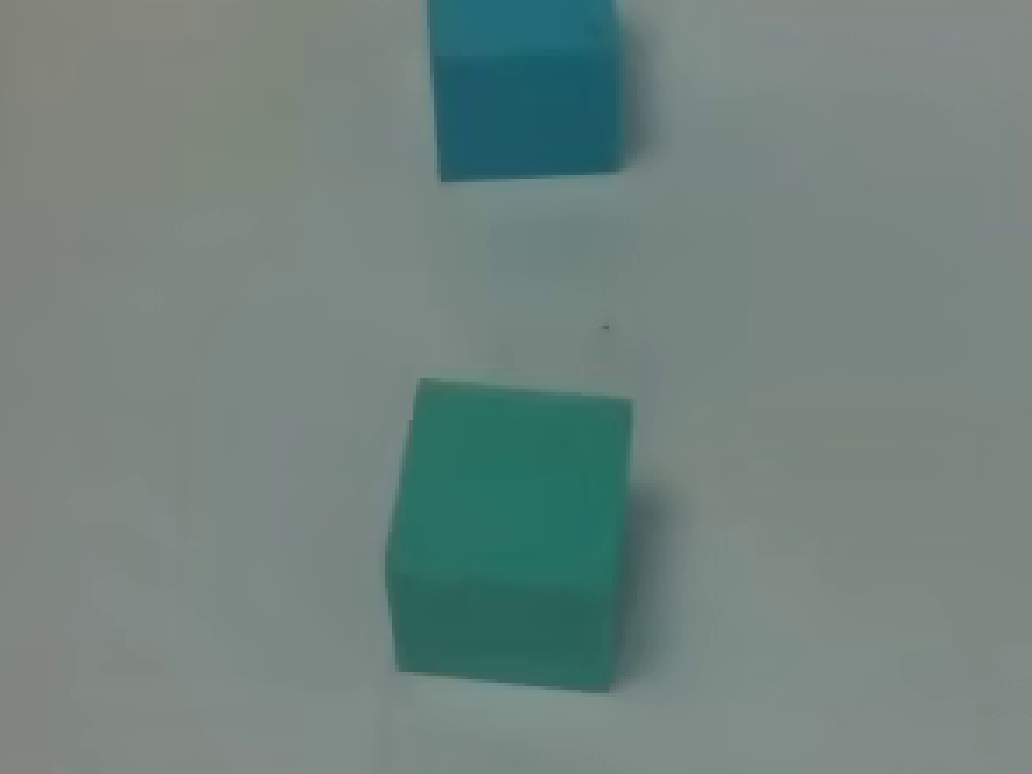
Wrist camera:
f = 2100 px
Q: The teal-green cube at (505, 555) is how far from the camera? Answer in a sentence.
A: The z-distance from the camera to the teal-green cube at (505, 555) is 36 cm.
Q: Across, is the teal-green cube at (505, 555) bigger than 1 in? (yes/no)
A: yes
